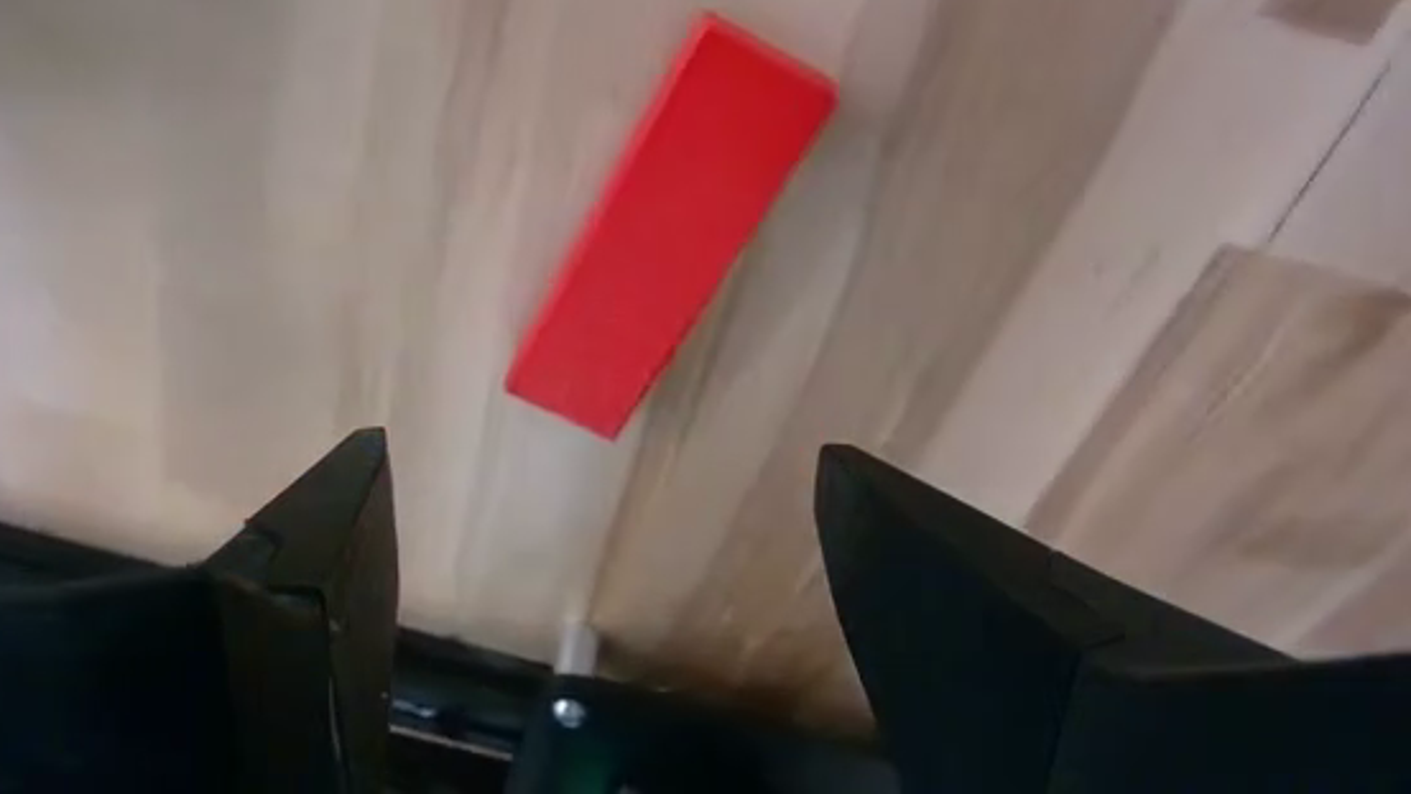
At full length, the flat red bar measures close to 87 millimetres.
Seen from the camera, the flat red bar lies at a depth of 158 millimetres.
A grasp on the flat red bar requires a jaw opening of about 28 millimetres.
